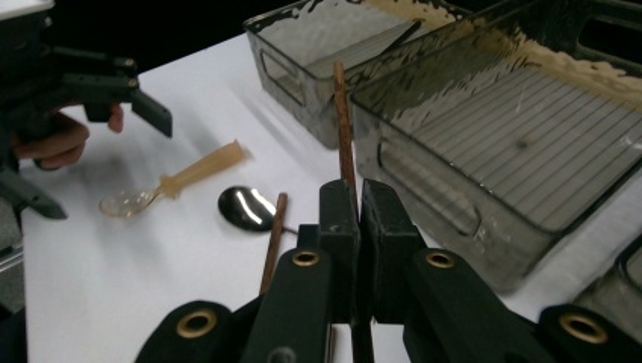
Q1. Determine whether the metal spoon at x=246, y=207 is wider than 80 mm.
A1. nope

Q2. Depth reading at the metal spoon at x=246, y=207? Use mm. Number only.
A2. 259

